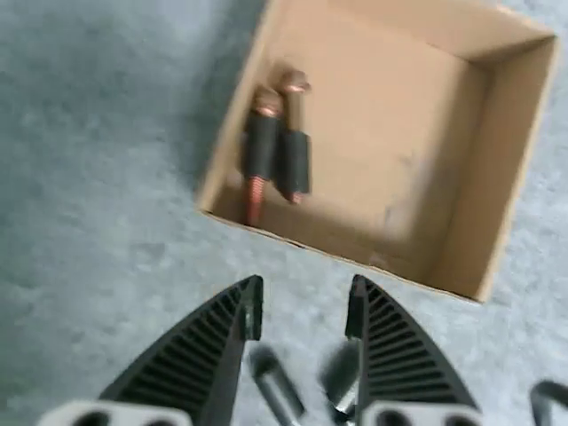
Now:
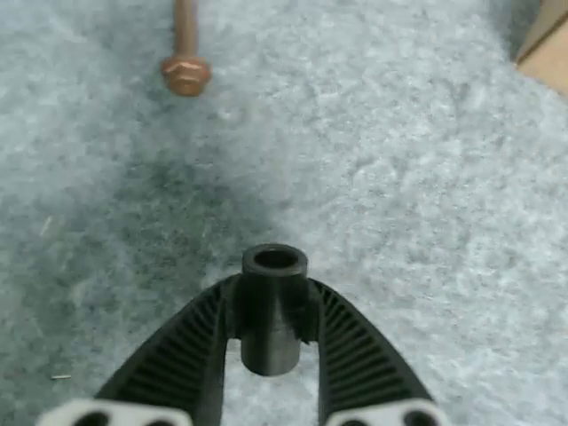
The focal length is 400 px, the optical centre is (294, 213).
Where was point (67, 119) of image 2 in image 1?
out of view
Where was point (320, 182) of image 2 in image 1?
[46, 365]
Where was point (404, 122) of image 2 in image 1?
[110, 293]
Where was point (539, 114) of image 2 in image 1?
[227, 253]
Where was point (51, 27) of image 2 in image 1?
out of view
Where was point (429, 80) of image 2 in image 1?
[128, 248]
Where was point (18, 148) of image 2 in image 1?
out of view
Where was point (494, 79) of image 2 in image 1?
[186, 232]
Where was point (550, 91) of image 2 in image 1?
[237, 230]
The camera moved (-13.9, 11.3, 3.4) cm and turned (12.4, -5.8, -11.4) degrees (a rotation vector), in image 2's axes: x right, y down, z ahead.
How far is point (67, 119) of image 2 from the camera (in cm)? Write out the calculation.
Match in image 1: out of view, so can't triangulate
Depth by eye ≈ 16.8 cm
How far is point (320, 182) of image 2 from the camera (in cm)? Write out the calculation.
Match in image 1: (46, 365)
Lens distortion: small
Without the rotation = (46, 365) rotated by (-12.4, 5.8, 11.4) degrees = (44, 408)
Parallax in x = 44 − 320 = -276 px
Pixels from centre = 44 − 294 = -250 px
Depth = (focal length × move right − pixels from centre × move ahead) / parallax = (400 × (-13.9) − (-250) × 3.4) / (-276) = (-5560 − (-850)) / (-276) = -4710 / (-276) = 17.1 cm
